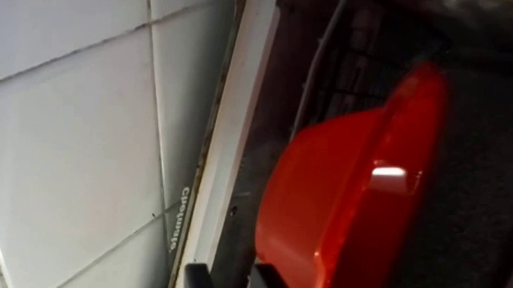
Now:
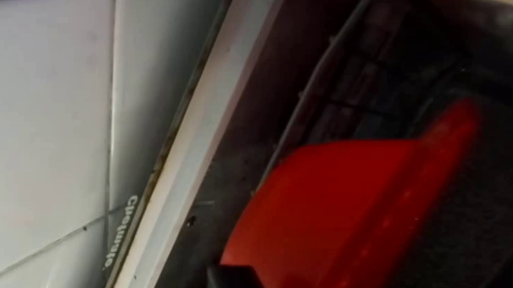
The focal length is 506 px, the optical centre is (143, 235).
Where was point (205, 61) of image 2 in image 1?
[225, 75]
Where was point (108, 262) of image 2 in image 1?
[173, 246]
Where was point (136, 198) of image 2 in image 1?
[188, 189]
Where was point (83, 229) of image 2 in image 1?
[148, 225]
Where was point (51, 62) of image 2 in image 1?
[112, 93]
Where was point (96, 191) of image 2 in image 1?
[153, 193]
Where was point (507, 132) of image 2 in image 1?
[500, 98]
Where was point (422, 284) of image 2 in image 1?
[453, 247]
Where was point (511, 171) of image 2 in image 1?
[511, 131]
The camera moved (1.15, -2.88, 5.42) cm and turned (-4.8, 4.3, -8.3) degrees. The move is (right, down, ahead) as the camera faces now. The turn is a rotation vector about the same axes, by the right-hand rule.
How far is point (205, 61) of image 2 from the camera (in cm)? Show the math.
Match in image 1: (225, 75)
Lens distortion: small
Without the rotation = (225, 75) rotated by (4.8, -4.3, 8.3) degrees = (214, 40)
Disparity in y = 40 - 61 = -21 px
Pixels from centre = 40 - 235 = -195 px
Depth = (focal length * move down - pixels from centre * move ahead) / disparity = (506 * (-2.88) - (-195) * 5.42) / (-21) = (-1457.28 - (-1056.9)) / (-21) = -400.38 / (-21) = 19.1 cm
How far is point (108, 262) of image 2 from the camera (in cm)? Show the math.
Match in image 1: (173, 246)
Lens distortion: small
Without the rotation = (173, 246) rotated by (4.8, -4.3, 8.3) degrees = (136, 205)
Disparity in y = 205 - 262 = -57 px
Pixels from centre = 205 - 235 = -30 px
Depth = (focal length * move down - pixels from centre * move ahead) / disparity = (506 * (-2.88) - (-30) * 5.42) / (-57) = (-1457.28 - (-162.6)) / (-57) = -1294.68 / (-57) = 22.7 cm
